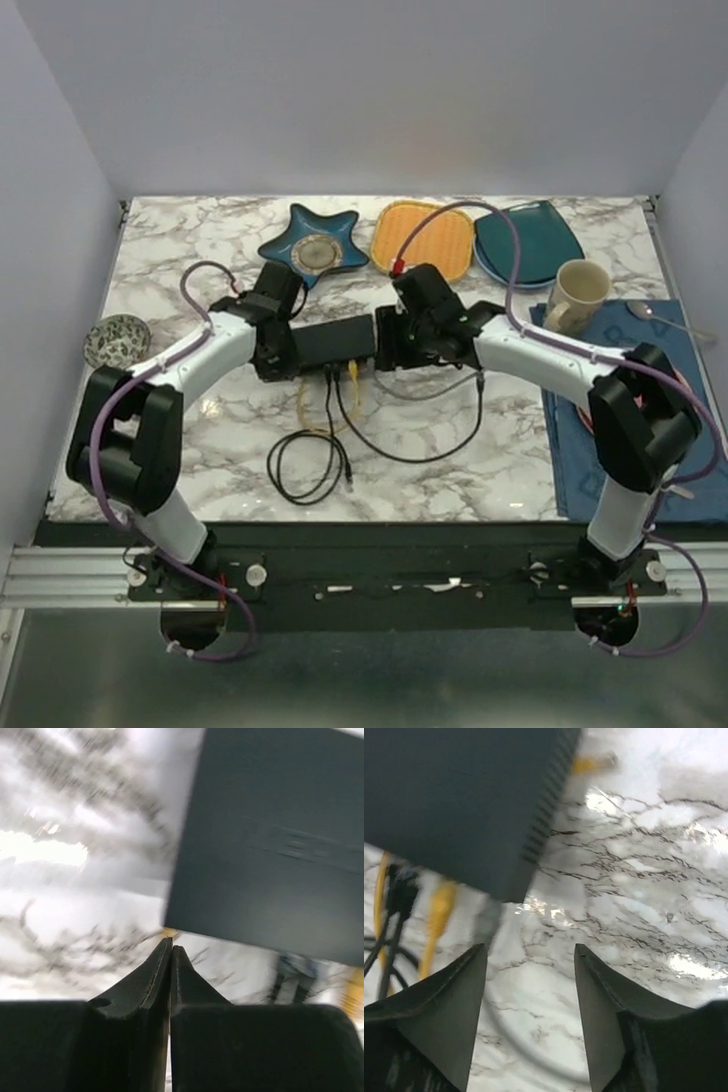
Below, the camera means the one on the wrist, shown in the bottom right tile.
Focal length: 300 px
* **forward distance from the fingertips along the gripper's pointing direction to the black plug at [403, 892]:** 85 millimeters.
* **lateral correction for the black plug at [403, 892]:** Left.
